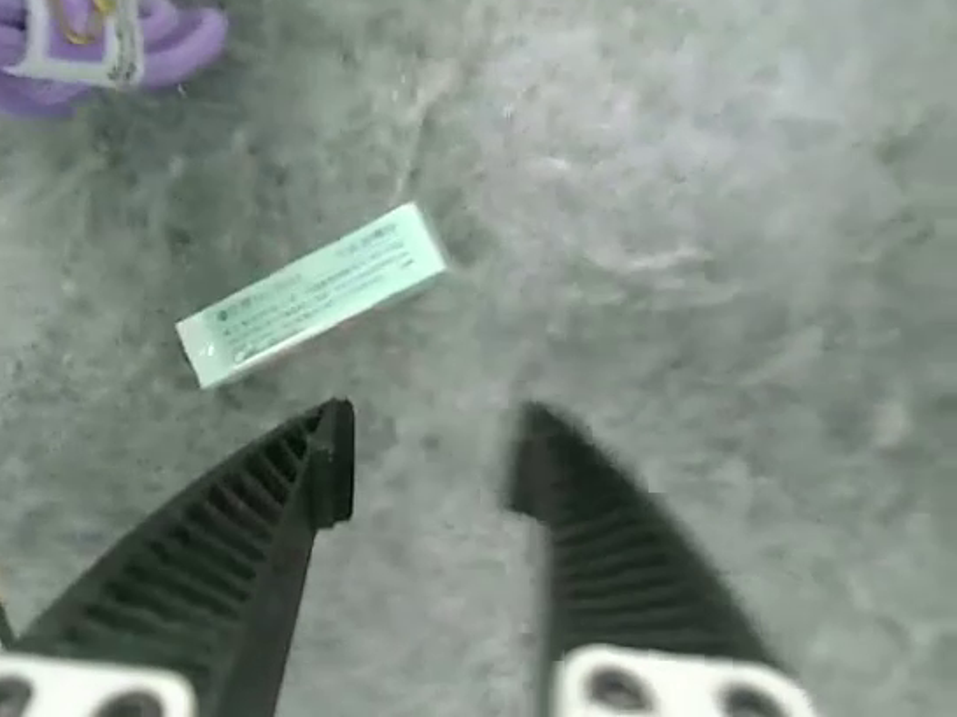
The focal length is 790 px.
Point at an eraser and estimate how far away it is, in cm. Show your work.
Position in the image: (307, 314)
Opposite edges: (188, 358), (433, 236)
Apparent size = √((433 - 188)² + (358 - 236)²) = 274 px
Actual size ≈ 6.4 cm
Distance = focal length × actual size / apparent size = 790 × 6.4 / 274 = 18.5 cm
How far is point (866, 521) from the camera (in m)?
0.16
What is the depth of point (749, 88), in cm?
16.3
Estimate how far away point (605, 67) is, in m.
0.17
